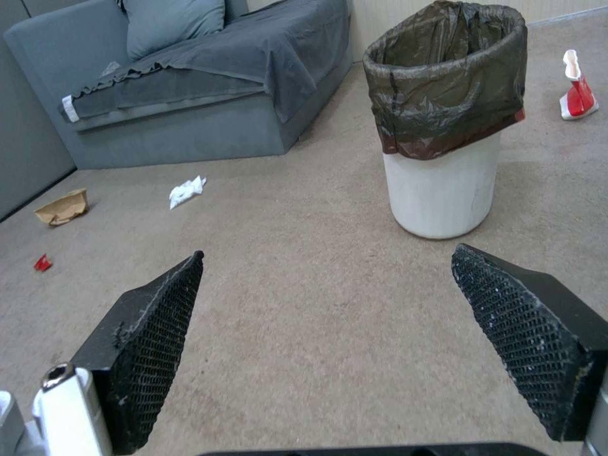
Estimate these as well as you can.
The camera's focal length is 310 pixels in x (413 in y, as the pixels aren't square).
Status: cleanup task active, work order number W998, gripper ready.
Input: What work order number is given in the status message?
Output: The work order number is W998.
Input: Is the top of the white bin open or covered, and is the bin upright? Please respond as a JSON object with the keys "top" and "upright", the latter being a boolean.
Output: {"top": "open", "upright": true}
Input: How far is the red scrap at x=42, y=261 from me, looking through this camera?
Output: 39.9 inches
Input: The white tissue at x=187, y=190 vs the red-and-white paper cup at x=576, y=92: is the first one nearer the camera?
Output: No
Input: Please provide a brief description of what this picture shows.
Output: A gripper with two dark, textured fingers faces a carpeted floor on which there are a lined white bin, a red and white bottle and several pieces of litter, with a grey-blue sofa in the background.
